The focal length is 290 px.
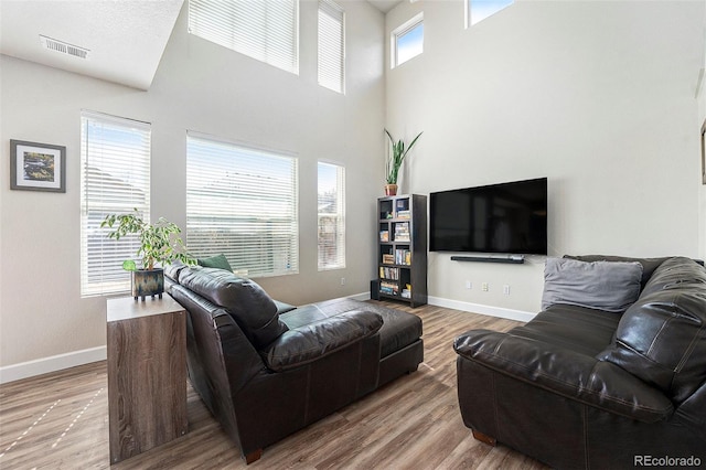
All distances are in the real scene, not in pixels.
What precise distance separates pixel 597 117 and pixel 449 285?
8.92ft

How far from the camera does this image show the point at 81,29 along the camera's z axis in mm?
2074

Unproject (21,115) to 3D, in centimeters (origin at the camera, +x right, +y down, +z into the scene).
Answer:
(-274, -99, 243)

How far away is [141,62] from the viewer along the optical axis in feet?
8.28

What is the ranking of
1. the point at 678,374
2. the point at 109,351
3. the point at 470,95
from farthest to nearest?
the point at 470,95, the point at 109,351, the point at 678,374

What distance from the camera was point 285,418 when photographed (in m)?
1.60

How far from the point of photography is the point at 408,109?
5055mm

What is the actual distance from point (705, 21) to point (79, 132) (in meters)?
5.67

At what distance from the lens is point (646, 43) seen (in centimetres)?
296

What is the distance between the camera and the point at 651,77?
2.93m

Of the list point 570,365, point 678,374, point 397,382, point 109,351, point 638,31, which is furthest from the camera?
point 638,31

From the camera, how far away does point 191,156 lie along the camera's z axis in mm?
3338

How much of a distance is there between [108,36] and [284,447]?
3.04 m

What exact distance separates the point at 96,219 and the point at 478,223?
4361mm

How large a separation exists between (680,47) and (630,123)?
0.71 meters

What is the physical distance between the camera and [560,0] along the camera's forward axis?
3477 millimetres

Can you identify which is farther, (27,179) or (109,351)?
(27,179)

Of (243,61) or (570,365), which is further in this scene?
(243,61)

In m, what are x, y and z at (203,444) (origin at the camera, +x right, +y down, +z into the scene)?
(-0.83, 1.16, 1.64)

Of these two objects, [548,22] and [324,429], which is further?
[548,22]

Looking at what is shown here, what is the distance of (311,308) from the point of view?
2746mm

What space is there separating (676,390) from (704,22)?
3.53 meters

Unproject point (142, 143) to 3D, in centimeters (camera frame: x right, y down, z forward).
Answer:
(-215, -93, 301)
